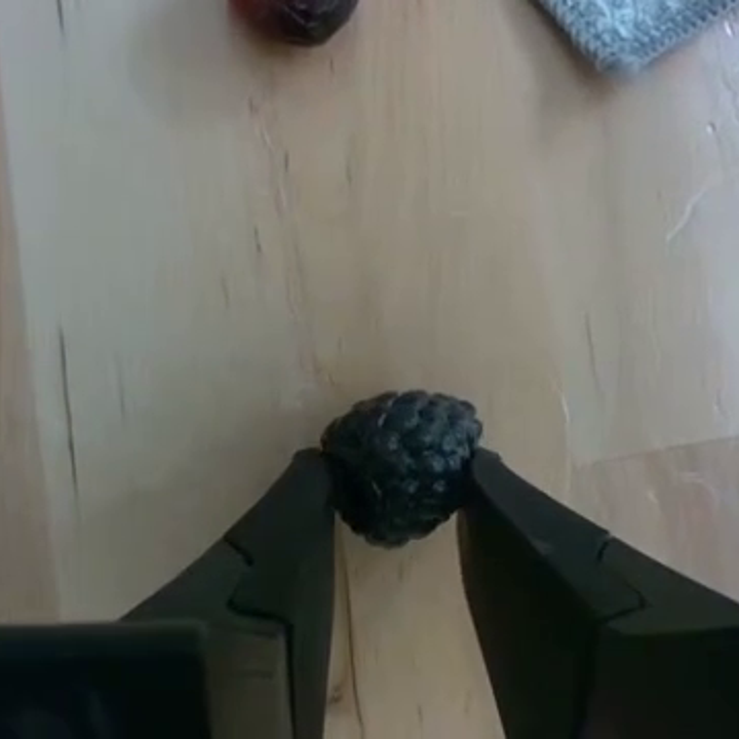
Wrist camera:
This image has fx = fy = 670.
Pointing the fingers straight at the cloth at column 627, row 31 calls for a shift of 0.05 m to the right and 0.07 m up.
The gripper is lined up with the dark berry at column 399, row 444 once it moves 0.00 m to the left and 0.01 m up.
The remaining forward travel before the fingers are even with the cloth is 0.06 m.
